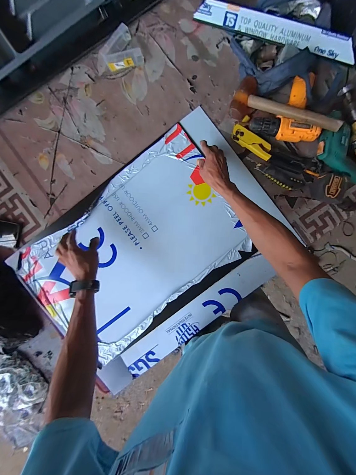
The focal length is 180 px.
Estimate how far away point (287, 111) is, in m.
0.463
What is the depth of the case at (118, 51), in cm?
52.3
